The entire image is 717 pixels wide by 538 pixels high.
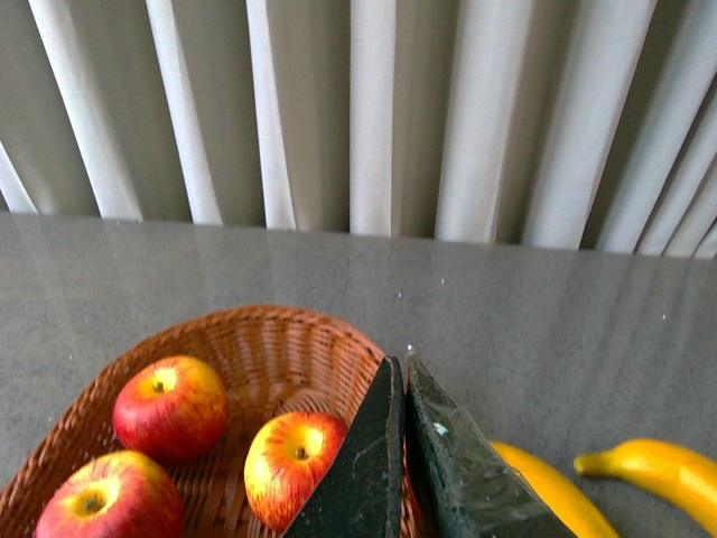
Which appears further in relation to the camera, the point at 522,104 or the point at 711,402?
the point at 522,104

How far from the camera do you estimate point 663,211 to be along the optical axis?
60.5cm

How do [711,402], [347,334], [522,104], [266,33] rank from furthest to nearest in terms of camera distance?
[522,104] > [266,33] > [711,402] > [347,334]

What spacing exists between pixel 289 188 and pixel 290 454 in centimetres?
44.7

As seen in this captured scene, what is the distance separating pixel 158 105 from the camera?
2.092 feet

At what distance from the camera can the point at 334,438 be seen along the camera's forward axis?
27.2 centimetres

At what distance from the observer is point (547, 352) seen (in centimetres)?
46.5

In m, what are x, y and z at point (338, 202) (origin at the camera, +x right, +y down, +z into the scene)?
(-0.030, -0.113, 0.701)

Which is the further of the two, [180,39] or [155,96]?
[155,96]

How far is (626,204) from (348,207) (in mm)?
400

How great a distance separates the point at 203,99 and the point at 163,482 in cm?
49.2

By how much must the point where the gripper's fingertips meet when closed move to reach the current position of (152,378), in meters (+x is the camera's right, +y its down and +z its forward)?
(-0.156, 0.053, 0.217)

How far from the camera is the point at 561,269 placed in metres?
0.609

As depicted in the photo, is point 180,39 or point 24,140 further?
point 24,140

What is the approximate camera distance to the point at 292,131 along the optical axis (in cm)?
59.7

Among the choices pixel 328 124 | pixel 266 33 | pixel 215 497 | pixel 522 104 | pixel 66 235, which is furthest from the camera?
pixel 66 235

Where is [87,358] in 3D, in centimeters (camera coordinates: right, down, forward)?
(-27.6, 8.5, 45.4)

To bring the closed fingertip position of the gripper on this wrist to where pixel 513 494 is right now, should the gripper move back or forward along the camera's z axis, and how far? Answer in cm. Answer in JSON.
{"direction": "back", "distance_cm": 4.1}

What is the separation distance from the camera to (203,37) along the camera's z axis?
1.816 ft

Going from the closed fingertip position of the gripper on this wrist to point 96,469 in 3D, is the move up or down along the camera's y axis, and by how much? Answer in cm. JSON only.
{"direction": "down", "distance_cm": 9.3}

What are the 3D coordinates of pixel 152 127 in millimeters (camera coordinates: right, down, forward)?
(-304, -219, 659)

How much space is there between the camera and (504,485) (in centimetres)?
6.2

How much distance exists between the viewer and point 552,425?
38.5cm

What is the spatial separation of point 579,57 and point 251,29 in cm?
38.8

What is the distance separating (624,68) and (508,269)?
26.8 centimetres

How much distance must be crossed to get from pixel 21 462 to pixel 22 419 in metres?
0.051

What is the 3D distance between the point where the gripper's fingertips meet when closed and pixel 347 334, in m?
0.270
